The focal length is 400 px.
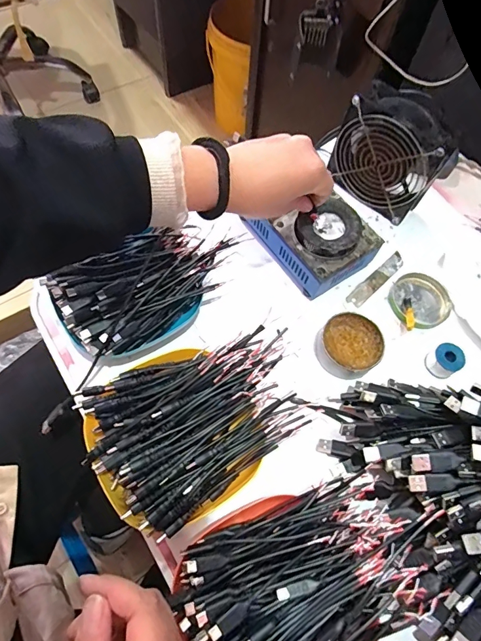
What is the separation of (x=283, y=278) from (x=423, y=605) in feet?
1.023

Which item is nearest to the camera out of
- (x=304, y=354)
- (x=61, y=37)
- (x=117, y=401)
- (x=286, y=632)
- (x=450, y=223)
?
(x=286, y=632)

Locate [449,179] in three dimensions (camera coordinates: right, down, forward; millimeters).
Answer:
(283, -191, 548)

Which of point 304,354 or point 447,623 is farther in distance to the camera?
point 304,354

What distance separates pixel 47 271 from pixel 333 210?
28.9 cm

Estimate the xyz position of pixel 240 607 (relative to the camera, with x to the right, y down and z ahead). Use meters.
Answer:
(0.000, 0.192, 0.271)

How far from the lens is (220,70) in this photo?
113.9cm

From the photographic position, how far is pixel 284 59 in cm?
84.3

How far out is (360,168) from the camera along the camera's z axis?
19.16 inches

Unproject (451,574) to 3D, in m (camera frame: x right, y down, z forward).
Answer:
(0.153, 0.184, 0.293)

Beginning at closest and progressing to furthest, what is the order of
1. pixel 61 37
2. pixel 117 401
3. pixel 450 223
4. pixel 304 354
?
pixel 117 401 → pixel 304 354 → pixel 450 223 → pixel 61 37

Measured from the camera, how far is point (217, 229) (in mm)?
414

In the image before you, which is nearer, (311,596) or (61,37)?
(311,596)

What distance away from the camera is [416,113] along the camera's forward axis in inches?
16.81

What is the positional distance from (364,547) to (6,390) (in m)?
0.399

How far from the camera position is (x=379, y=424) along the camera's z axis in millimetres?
360

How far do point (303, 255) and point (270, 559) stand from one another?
28.1 centimetres

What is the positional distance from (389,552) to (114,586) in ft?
0.654

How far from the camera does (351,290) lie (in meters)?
0.459

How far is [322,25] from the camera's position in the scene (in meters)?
0.641

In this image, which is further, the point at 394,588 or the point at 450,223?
the point at 450,223

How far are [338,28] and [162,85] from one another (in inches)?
33.59

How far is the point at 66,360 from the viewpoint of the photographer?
40.0 cm
